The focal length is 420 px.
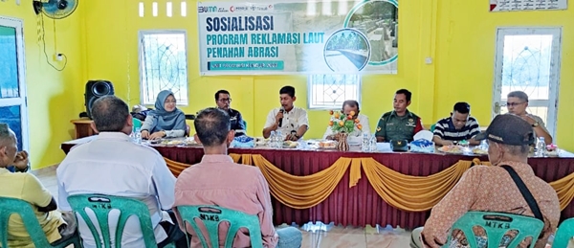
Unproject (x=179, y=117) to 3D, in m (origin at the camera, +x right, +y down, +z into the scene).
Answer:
(-1.13, -0.07, 4.38)

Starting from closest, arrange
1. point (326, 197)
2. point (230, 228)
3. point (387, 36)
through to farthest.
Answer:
point (230, 228) → point (326, 197) → point (387, 36)

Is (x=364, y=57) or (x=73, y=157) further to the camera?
(x=364, y=57)

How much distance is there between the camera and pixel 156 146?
12.0 ft

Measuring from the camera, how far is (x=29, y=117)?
5309mm

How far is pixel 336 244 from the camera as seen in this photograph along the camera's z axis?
126 inches

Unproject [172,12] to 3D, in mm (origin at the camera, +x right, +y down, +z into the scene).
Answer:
(-1617, -1570, 5922)

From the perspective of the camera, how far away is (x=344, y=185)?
3311mm

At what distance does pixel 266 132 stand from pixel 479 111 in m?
2.93

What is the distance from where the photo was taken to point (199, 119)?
188 cm

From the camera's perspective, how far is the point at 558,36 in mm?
5199

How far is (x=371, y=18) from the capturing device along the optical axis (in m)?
5.36

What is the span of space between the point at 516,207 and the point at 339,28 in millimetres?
4134

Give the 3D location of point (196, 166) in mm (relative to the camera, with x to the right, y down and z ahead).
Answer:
(-390, 181, 1805)

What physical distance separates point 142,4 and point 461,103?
4.54 m

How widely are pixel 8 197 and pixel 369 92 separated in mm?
4525

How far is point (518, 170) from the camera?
5.37 feet

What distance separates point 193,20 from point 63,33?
1.81 m

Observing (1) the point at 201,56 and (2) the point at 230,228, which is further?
(1) the point at 201,56

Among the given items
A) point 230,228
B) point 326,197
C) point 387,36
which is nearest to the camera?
point 230,228

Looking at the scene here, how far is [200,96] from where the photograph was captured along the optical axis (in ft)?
19.7

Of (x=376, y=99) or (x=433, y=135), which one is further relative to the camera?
(x=376, y=99)

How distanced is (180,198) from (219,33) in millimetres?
4324
